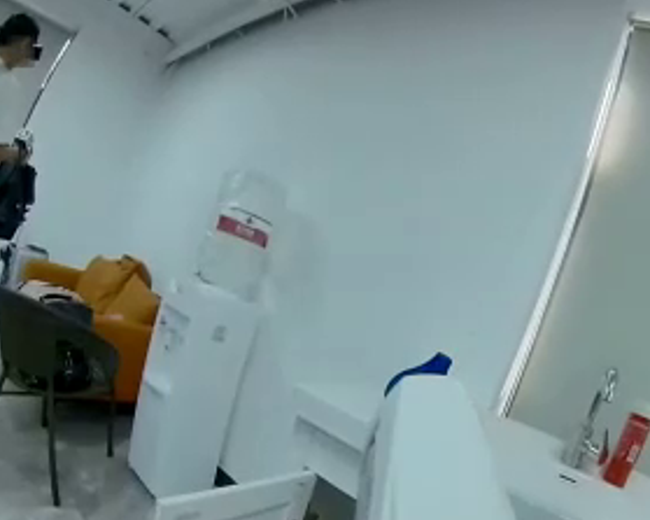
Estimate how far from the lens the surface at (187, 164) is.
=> about 2.46 meters
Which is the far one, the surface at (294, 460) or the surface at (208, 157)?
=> the surface at (208, 157)
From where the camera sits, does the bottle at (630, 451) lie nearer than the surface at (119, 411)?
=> yes
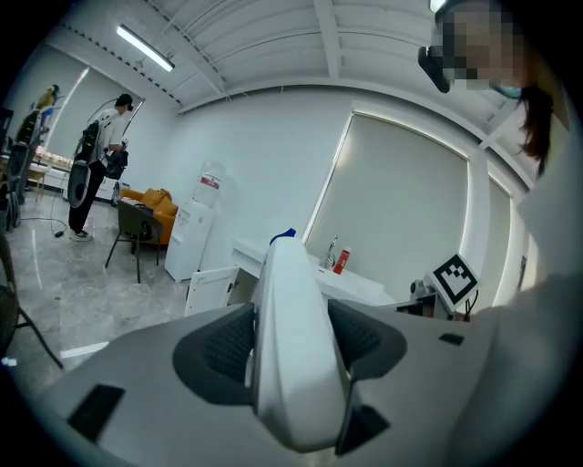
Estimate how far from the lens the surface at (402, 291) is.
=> about 1.01 meters
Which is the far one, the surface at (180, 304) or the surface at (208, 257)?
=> the surface at (208, 257)
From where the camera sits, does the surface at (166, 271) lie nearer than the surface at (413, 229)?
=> no
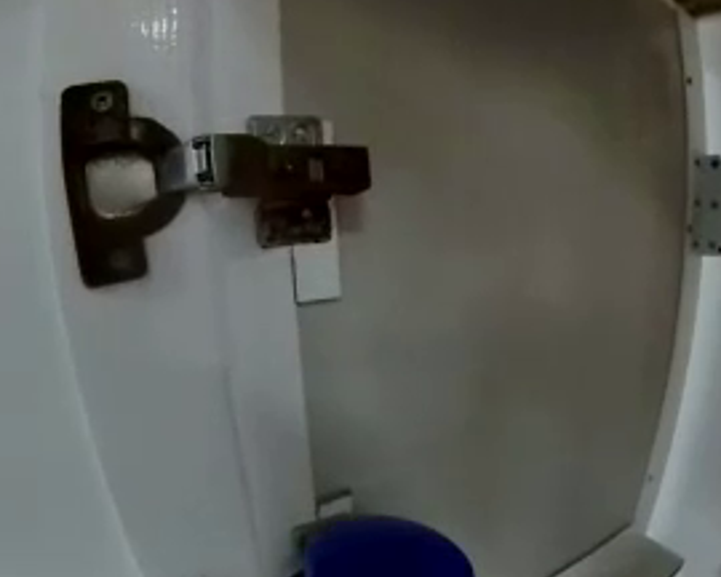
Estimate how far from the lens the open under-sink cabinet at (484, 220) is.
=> about 0.21 meters
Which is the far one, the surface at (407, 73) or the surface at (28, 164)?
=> the surface at (407, 73)
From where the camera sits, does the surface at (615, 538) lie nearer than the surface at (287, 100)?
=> no
